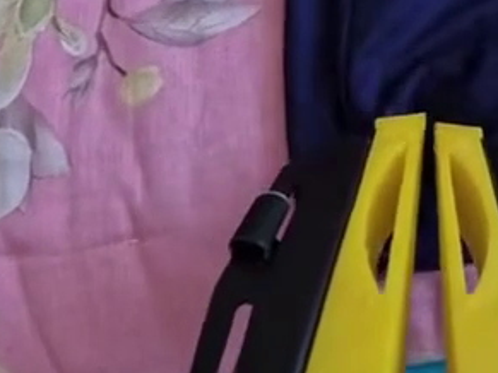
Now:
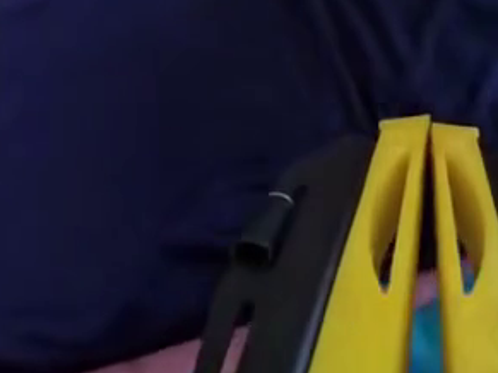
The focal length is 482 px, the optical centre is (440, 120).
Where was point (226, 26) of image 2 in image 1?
out of view
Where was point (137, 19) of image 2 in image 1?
out of view
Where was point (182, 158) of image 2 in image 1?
out of view
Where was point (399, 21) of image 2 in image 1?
out of view
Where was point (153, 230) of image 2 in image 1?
out of view
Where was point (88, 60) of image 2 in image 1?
out of view
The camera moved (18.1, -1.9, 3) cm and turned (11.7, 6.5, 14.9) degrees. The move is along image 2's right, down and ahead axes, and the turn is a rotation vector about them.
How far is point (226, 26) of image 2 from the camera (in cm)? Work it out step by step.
Match in image 1: out of view, so can't triangulate
Depth by eye ≈ 27.0 cm
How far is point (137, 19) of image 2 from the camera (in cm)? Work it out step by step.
Match in image 1: out of view, so can't triangulate
Depth by eye ≈ 26.4 cm
